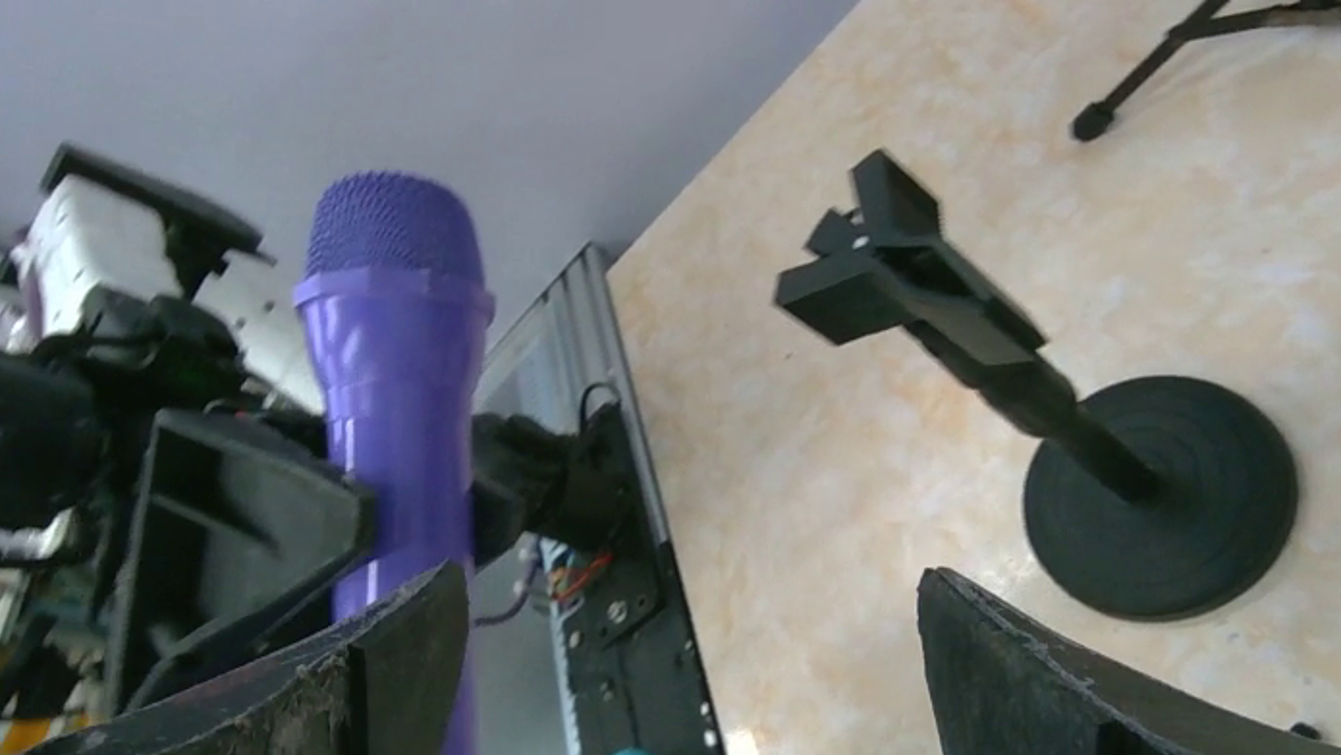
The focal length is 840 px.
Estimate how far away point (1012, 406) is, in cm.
27.6
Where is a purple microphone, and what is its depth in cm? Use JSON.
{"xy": [392, 300], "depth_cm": 19.8}
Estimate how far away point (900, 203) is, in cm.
22.0
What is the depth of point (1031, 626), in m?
0.113
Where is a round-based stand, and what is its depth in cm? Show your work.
Position in the image: (1154, 559)
Edges: (1071, 594), (1251, 406)
Apparent span = sqrt((1251 - 1071)**2 + (594 - 406)**2) = 260 px
True span ~ 10.7 cm
Depth = focal length * true span / apparent span = 840 * 10.7 / 260 = 34.6 cm
